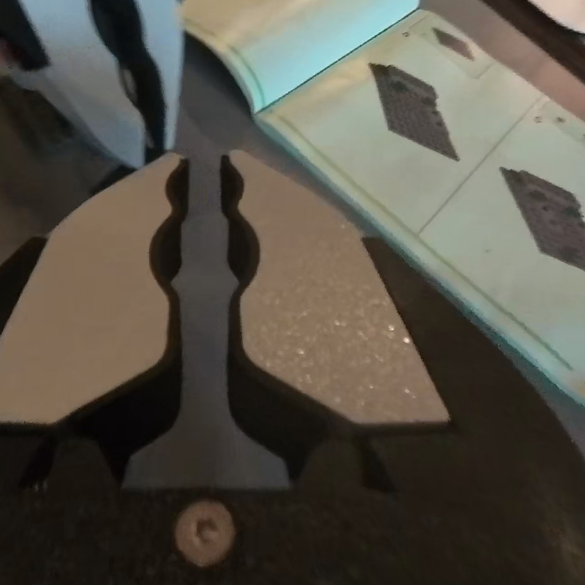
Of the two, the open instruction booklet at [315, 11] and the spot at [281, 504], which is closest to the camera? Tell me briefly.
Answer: Looks like the spot at [281, 504].
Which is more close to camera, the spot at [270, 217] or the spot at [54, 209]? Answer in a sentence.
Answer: Pretty sure it's the spot at [270, 217].
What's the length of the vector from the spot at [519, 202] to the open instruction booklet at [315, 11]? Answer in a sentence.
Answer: It's about 6.1 inches.
